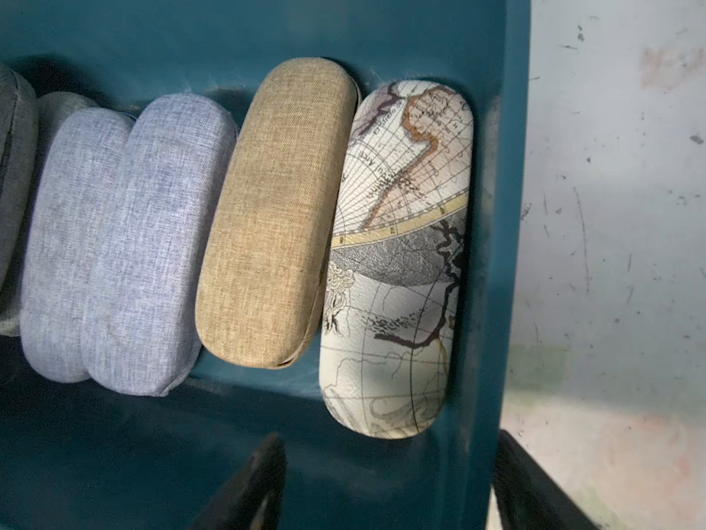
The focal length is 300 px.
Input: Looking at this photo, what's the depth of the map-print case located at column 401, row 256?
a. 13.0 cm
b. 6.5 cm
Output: a. 13.0 cm
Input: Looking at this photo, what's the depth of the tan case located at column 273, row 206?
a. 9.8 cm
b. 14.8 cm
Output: b. 14.8 cm
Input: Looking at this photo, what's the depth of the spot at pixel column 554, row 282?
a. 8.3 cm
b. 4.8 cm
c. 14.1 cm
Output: c. 14.1 cm
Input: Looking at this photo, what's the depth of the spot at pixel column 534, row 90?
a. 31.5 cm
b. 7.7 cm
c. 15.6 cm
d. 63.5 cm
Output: c. 15.6 cm
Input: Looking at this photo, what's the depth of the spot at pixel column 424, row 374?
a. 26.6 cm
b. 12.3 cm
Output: b. 12.3 cm
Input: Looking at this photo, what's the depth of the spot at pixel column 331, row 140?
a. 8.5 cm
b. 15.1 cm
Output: b. 15.1 cm
